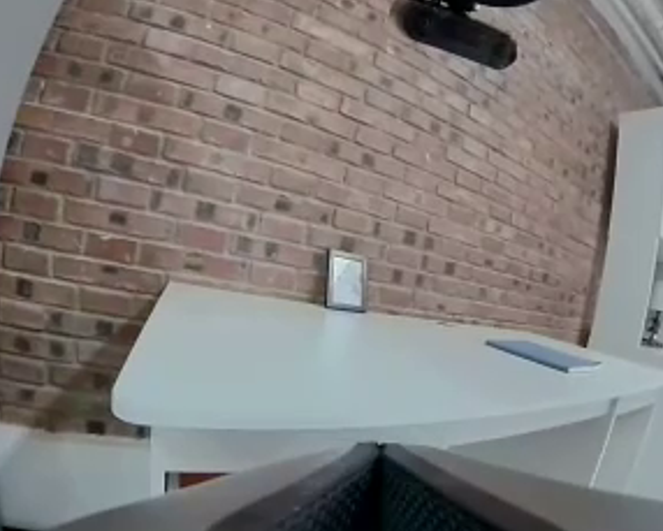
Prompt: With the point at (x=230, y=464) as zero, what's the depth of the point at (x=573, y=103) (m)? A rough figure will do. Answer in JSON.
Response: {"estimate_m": 0.96}

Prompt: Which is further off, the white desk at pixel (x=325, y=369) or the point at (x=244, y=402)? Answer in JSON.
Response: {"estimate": "white desk at pixel (x=325, y=369)"}

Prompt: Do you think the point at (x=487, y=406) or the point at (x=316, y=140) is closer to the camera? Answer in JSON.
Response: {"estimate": "point at (x=487, y=406)"}

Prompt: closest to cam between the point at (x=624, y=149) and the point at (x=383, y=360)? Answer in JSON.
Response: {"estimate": "point at (x=383, y=360)"}

